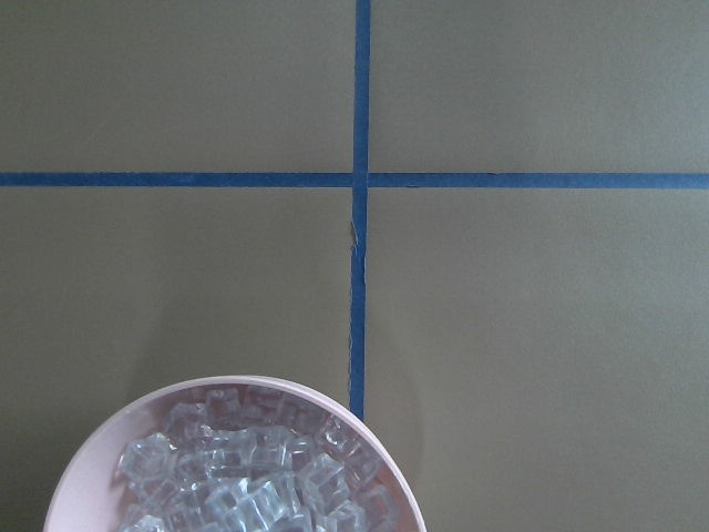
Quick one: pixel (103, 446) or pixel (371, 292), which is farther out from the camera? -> pixel (371, 292)
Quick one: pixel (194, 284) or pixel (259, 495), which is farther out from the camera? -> pixel (194, 284)
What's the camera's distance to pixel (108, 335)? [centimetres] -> 36.4
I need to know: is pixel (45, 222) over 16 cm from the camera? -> yes
